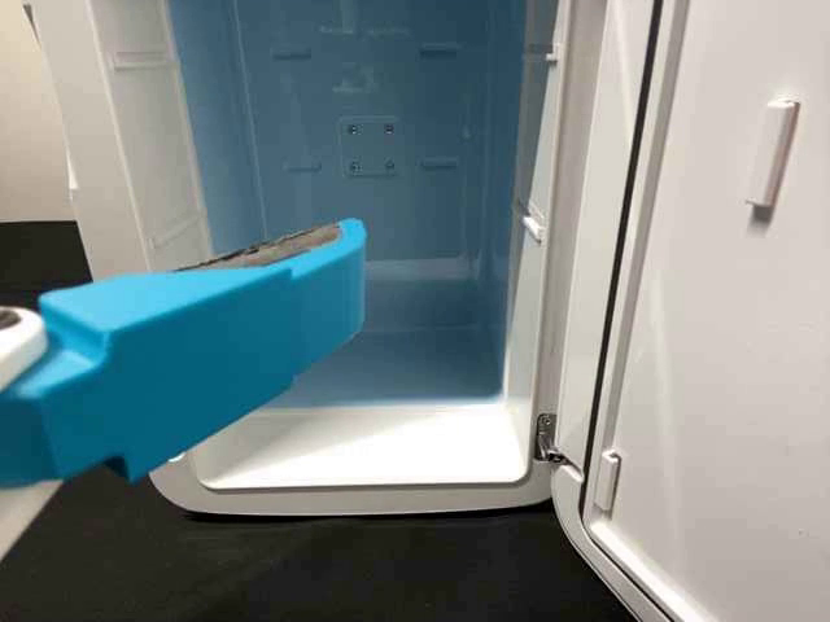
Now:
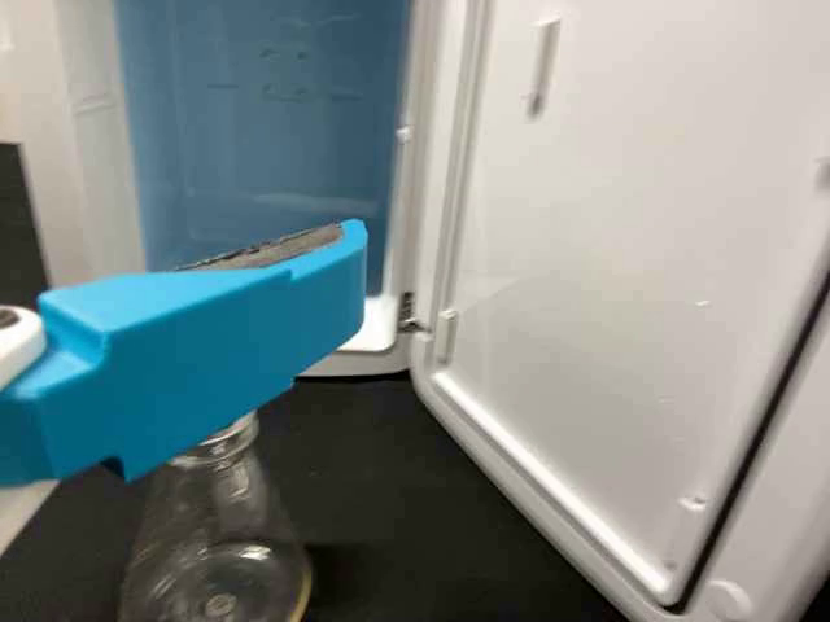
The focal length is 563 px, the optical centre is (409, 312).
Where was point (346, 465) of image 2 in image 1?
out of view
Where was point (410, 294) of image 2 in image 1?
[550, 416]
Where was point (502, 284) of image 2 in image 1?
[703, 437]
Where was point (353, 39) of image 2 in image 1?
[446, 101]
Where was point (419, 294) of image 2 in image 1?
[563, 416]
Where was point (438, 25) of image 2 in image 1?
[582, 97]
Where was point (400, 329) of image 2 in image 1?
[536, 457]
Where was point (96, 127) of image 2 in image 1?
[174, 252]
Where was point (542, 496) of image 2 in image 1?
out of view
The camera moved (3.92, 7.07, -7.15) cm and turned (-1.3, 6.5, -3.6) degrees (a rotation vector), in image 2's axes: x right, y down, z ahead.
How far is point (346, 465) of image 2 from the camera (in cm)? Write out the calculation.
Same point in image 1: out of view, so can't triangulate
Depth ≈ 36.4 cm
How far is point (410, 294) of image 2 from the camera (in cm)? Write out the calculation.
Same point in image 1: (550, 416)
Lens distortion: small
Without the rotation = (550, 416) rotated by (1.3, -6.5, 3.6) degrees = (477, 407)
Shift in y = 407 - 294 = 113 px
Pixels from centre = 407 - 312 = 95 px
Depth = (focal length × move down - pixels from centre × move ahead) / shift = (563 × 7.07 - 95 × (-7.15)) / 113 = (3980.41 - (-679.25)) / 113 = 4659.66 / 113 = 41.2 cm
